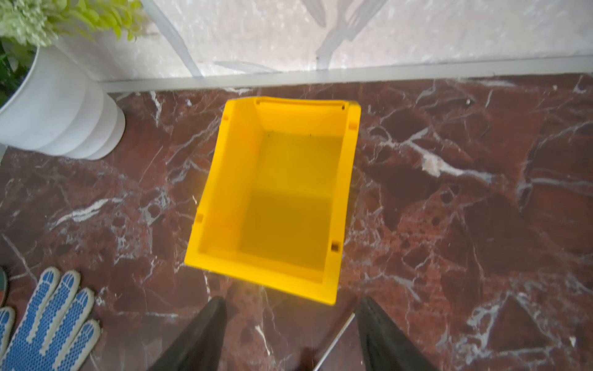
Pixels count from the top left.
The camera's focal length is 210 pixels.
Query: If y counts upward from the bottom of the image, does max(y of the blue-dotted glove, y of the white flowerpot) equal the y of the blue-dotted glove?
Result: no
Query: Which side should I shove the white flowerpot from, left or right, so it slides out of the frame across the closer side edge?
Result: right
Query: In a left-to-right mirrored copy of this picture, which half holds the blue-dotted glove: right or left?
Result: right
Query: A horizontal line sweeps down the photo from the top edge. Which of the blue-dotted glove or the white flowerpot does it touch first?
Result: the white flowerpot
